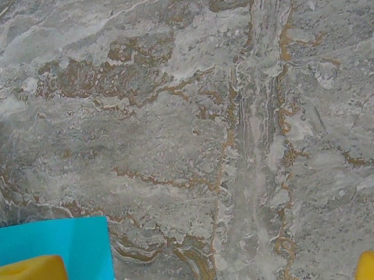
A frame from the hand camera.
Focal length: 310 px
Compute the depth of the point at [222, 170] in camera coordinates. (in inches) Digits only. 6.5
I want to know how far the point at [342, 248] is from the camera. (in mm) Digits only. 134
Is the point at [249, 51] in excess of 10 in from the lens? no
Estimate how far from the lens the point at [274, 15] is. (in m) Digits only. 0.152
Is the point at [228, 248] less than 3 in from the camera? no
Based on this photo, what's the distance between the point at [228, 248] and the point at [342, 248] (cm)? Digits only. 5.8
